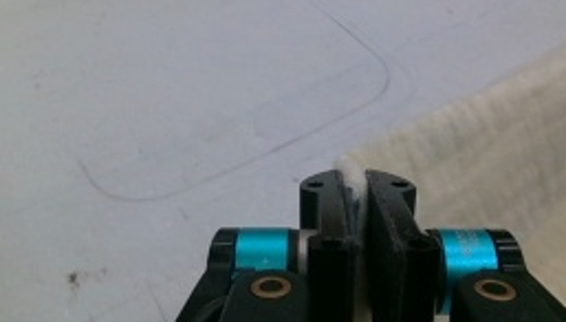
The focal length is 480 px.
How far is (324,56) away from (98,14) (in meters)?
0.129

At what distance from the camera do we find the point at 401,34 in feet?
0.822

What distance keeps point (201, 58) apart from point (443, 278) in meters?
0.191

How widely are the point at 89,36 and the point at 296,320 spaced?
0.235 metres

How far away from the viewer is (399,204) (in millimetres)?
89

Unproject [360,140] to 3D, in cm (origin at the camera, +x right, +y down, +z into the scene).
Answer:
(3.2, -0.9, 19.9)

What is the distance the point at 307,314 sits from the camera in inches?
2.48

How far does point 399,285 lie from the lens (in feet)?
0.246

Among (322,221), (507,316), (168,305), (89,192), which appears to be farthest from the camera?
(89,192)

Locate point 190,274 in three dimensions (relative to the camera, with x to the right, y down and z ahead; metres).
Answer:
(-0.031, 0.038, 0.159)

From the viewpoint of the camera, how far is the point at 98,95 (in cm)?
22.3

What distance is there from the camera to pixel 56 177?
0.624ft

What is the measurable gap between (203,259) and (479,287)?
4.40 inches

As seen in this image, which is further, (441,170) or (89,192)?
(89,192)

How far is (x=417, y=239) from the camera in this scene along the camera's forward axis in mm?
77

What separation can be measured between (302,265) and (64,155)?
0.490 ft

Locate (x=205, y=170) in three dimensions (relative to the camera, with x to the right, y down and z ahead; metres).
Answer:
(-0.030, 0.004, 0.190)

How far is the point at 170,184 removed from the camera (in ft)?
0.610

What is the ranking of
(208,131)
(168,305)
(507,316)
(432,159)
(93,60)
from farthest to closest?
(93,60) → (208,131) → (168,305) → (432,159) → (507,316)

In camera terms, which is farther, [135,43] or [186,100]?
[135,43]

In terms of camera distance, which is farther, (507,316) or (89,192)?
(89,192)

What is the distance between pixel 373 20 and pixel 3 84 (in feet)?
0.608

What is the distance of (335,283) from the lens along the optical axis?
77 millimetres
